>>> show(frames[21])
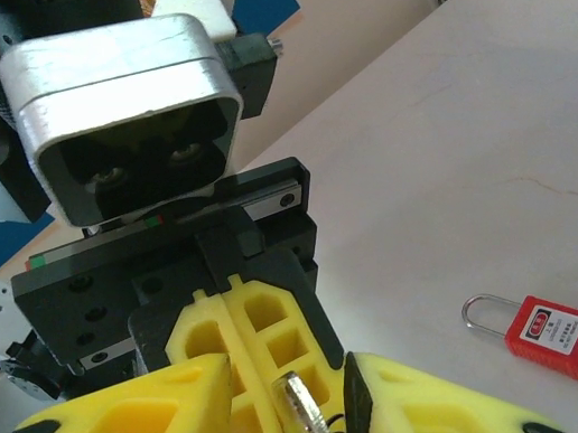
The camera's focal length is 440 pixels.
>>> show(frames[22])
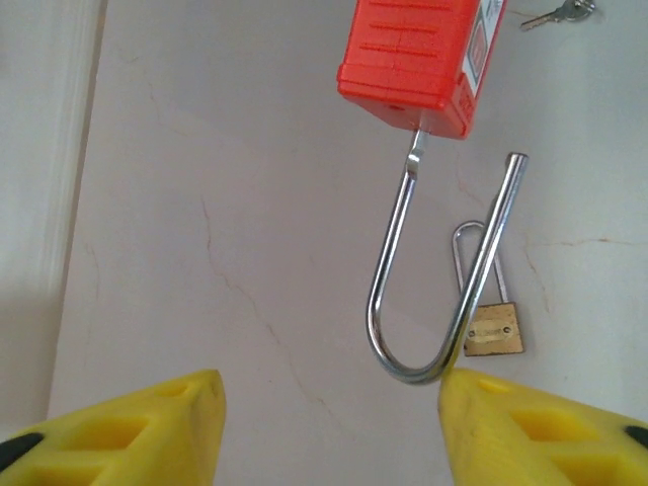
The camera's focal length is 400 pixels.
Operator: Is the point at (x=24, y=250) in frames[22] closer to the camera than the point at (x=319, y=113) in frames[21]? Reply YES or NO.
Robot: YES.
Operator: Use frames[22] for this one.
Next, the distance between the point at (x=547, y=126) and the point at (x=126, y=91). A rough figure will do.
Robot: 42 cm.
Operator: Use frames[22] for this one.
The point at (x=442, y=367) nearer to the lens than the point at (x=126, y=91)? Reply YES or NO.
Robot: YES.
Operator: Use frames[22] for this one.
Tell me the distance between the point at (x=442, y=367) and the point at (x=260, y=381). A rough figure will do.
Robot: 23 cm.
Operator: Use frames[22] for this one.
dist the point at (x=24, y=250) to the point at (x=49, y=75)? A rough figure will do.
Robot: 20 cm.
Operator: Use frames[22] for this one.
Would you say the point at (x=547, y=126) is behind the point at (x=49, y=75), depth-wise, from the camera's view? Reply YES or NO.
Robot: NO.
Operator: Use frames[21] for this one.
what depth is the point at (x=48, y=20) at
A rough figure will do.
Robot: 14 cm.
